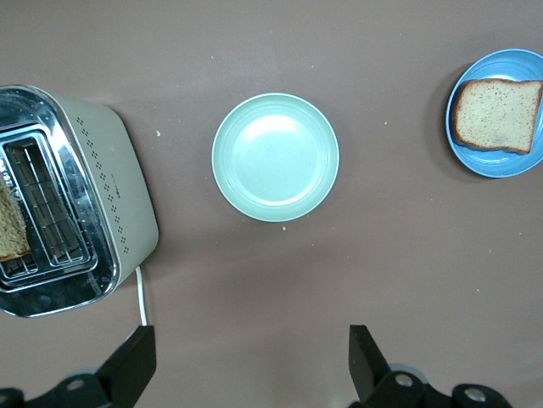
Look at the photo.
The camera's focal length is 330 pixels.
Which is the more distant of the toaster seen at 127,195 and the pale mint-green plate seen at 276,157?
Answer: the pale mint-green plate
Give me the range from the camera to the blue plate seen at 500,166. No need to be exact.
Answer: about 0.54 m
Need depth of the point at 398,119 from the camera. No need to be exact.
Answer: about 0.53 m
the depth at the point at 293,64? No need to be exact.
Answer: about 0.51 m
Which is further off, the point at 48,93 or the point at 194,148?
Answer: the point at 194,148
What's the range from the camera to the point at 170,124? No need to be exact.
Answer: about 0.52 m
How far away from the viewer does the point at 462,35 sit? No need to be exact.
Answer: about 0.51 m
